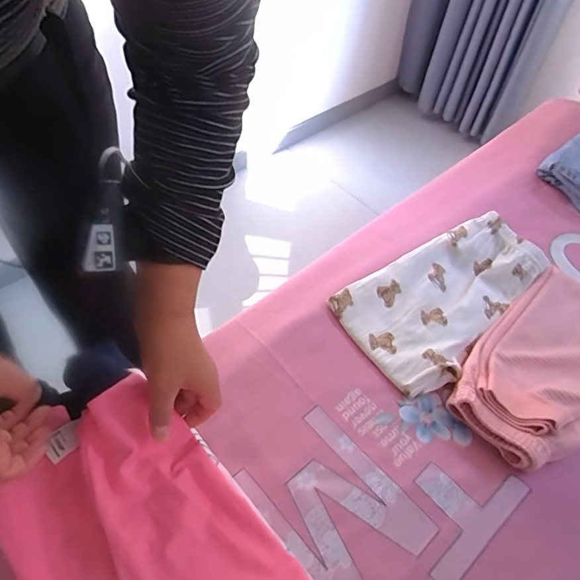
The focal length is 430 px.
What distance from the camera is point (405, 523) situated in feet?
1.27

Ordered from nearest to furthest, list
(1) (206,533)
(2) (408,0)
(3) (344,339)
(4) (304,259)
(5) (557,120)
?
(1) (206,533) → (3) (344,339) → (5) (557,120) → (2) (408,0) → (4) (304,259)

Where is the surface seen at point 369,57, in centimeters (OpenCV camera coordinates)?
(25.8, -75.9, 141.5)

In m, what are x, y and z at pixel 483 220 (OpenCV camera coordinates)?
(0.259, -0.093, 0.581)

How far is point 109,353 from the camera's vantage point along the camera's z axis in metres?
0.46

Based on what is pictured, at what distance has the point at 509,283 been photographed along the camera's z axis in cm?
54.0

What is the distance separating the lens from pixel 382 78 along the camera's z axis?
145.5cm

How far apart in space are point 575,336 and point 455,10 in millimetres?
1190

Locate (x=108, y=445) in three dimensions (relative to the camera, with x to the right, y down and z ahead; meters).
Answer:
(-0.153, 0.131, 0.365)

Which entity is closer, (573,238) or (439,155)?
(573,238)

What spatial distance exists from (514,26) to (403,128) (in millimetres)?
413

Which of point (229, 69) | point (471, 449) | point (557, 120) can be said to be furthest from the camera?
point (557, 120)

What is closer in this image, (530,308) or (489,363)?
(489,363)

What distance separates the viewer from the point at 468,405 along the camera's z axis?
16.52 inches

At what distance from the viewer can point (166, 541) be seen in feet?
1.11

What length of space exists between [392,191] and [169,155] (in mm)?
1155

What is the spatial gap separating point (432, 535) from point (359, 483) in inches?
2.93

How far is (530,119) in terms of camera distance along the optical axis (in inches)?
31.78

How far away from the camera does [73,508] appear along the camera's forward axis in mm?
356

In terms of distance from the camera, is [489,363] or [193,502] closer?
[193,502]

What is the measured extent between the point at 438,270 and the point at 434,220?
0.09 m

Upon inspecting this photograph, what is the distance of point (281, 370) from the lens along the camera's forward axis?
0.47m

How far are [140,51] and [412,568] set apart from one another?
447 mm
